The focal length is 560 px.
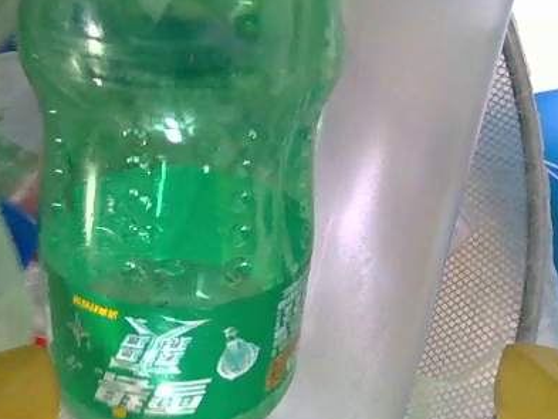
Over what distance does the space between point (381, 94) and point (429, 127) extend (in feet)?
0.054

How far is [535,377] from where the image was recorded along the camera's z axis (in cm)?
8.4

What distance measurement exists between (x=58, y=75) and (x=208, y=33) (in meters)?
0.023

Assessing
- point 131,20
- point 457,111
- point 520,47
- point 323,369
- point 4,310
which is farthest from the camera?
point 520,47

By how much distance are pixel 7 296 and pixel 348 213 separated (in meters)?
0.093

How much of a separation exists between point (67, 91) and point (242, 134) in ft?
0.090

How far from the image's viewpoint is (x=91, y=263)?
0.088 meters

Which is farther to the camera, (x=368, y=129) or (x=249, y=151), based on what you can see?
(x=368, y=129)

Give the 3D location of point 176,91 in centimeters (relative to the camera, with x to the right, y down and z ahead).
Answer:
(-1.5, -1.8, 8.2)

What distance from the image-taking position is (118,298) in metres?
0.088

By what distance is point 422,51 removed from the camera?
15.1 cm

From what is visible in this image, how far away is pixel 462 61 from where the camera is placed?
151mm

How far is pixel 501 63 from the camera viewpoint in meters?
0.263

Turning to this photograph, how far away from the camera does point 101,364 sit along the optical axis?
3.65 inches

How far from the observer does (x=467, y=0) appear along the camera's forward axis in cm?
14.7

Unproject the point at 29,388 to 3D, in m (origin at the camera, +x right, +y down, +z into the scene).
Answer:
(-0.038, 0.027, 0.086)

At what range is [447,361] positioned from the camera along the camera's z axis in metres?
0.246

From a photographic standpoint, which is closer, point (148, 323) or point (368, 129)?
point (148, 323)

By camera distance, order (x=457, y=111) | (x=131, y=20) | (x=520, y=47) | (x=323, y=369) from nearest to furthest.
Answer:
1. (x=131, y=20)
2. (x=457, y=111)
3. (x=323, y=369)
4. (x=520, y=47)

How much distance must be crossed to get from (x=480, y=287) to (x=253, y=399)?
19.5 centimetres

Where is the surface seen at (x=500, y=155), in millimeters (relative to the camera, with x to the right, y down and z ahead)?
(108, -27, 274)

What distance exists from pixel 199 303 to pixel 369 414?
4.33 inches

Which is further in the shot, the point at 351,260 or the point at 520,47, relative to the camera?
the point at 520,47
